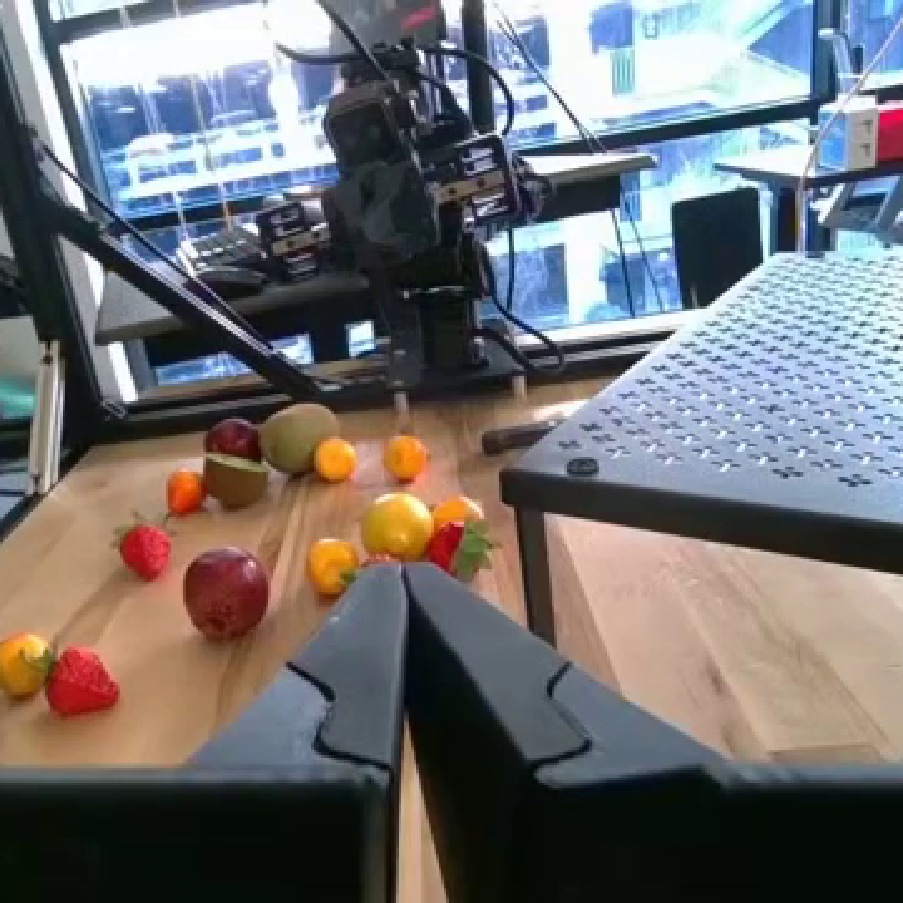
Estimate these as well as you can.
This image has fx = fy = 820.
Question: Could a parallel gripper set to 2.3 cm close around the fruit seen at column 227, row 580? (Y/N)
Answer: N

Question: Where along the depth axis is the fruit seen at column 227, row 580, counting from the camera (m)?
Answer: about 0.428 m

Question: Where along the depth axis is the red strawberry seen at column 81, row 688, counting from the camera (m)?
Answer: about 0.393 m

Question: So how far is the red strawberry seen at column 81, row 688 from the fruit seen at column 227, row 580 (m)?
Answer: about 0.088 m

